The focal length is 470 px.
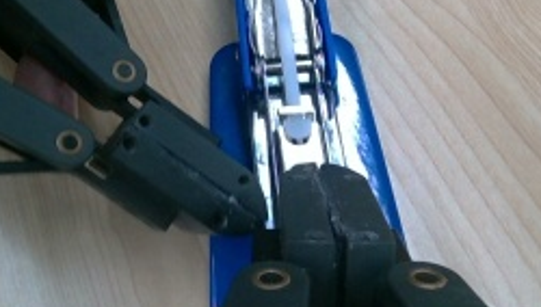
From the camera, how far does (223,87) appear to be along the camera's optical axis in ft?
0.491

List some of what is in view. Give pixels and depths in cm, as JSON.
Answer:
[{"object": "stapler", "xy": [360, 85], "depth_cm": 15.2}]

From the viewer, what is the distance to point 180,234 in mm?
144

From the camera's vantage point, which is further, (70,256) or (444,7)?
(444,7)

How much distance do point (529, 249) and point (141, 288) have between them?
117mm

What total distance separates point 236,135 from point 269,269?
0.079 metres

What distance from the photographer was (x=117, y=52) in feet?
0.344

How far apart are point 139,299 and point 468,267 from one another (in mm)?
98

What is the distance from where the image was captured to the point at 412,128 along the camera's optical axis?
155 mm

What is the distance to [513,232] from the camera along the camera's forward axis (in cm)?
14.1

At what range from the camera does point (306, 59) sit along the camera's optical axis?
13.0cm

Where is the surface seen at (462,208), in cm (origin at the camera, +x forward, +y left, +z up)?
(14.4, -6.0, -1.7)

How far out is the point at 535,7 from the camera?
0.172 m

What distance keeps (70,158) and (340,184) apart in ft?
0.179

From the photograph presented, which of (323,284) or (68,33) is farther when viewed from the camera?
(68,33)

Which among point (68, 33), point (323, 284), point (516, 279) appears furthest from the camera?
point (516, 279)

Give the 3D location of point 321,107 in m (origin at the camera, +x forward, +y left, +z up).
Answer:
(0.125, -0.014, 0.012)

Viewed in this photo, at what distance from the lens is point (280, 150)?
119mm
